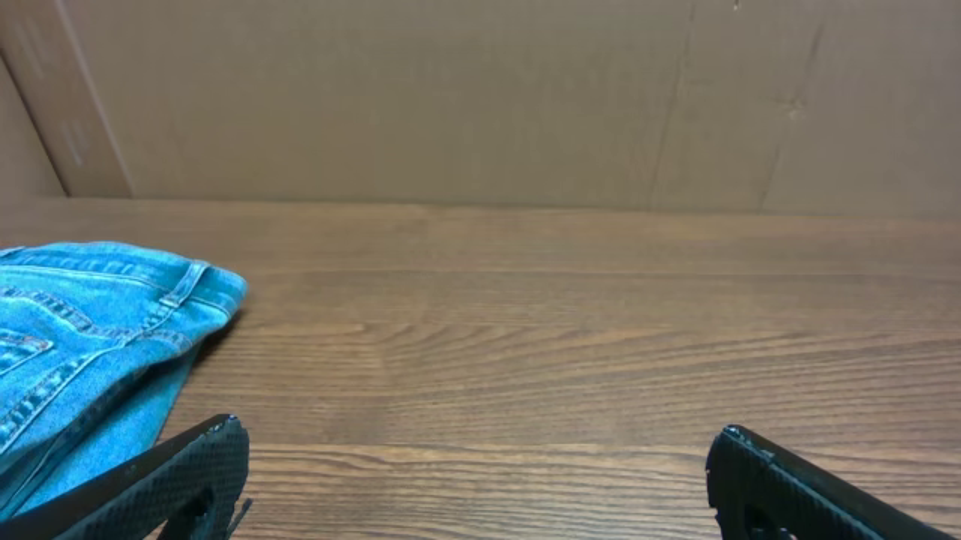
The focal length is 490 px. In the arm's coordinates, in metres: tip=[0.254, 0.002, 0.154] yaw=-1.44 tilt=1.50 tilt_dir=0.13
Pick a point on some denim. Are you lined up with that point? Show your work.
Denim: at (111, 306)
Going straight down, the gripper lands: below the picture
Error right in the picture ≈ -0.253 m
Error up in the picture ≈ 0.214 m
Picture right, in the arm's axes = (cos(yaw), sin(yaw)) = (cos(-1.44), sin(-1.44)) = (0.130, -0.991)
Picture up, in the arm's axes = (-sin(yaw), cos(yaw)) = (0.991, 0.130)
Move = error right · picture right + error up · picture up = -0.253 · (0.130, -0.991) + 0.214 · (0.991, 0.130) = (0.179, 0.279) m
New position = tip + move = (0.254, 0.002) + (0.179, 0.279) = (0.433, 0.281) m
Length of the move = √(0.179² + 0.279²) = 0.331 m
Lined up (within 0.02 m)? 0.331 ≥ 0.02, so no
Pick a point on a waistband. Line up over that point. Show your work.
Waistband: at (152, 267)
Going straight down, the gripper lands: below the picture
Error right in the picture ≈ -0.244 m
Error up in the picture ≈ 0.252 m
Picture right, in the arm's axes = (cos(yaw), sin(yaw)) = (cos(-1.44), sin(-1.44)) = (0.130, -0.991)
Picture up, in the arm's axes = (-sin(yaw), cos(yaw)) = (0.991, 0.130)
Move = error right · picture right + error up · picture up = -0.244 · (0.130, -0.991) + 0.252 · (0.991, 0.130) = (0.218, 0.275) m
New position = tip + move = (0.254, 0.002) + (0.218, 0.275) = (0.472, 0.277) m
Length of the move = √(0.218² + 0.275²) = 0.351 m
Lined up already (within 0.02 m)? 0.351 ≥ 0.02, so no
